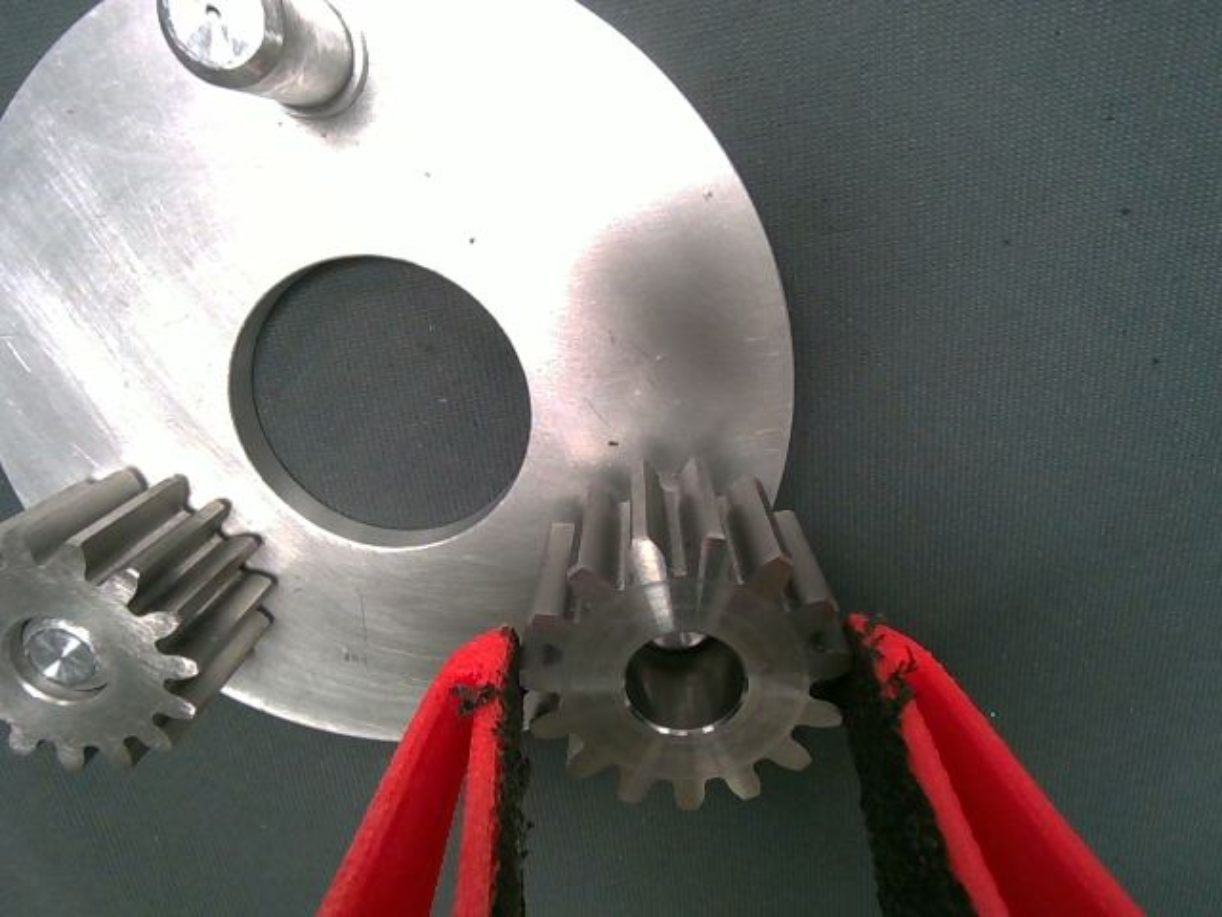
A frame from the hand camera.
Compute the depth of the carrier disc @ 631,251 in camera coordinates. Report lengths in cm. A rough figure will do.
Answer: 11 cm
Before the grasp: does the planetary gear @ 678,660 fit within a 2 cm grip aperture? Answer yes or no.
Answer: no
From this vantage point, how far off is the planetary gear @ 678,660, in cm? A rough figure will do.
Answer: 10 cm
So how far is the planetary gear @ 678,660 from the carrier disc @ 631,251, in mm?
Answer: 61 mm
